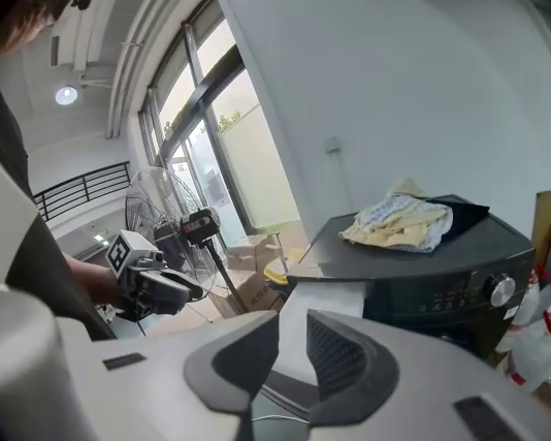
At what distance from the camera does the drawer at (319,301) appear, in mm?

It's roughly 311 mm from the lens.

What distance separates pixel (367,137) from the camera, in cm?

Somewhere near 75.5 cm.

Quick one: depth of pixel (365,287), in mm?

The camera is 264 mm from pixel (365,287).

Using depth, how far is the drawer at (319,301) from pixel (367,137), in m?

I get 0.907 m.

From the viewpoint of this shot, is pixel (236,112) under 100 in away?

Yep

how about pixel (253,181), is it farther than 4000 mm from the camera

Nope

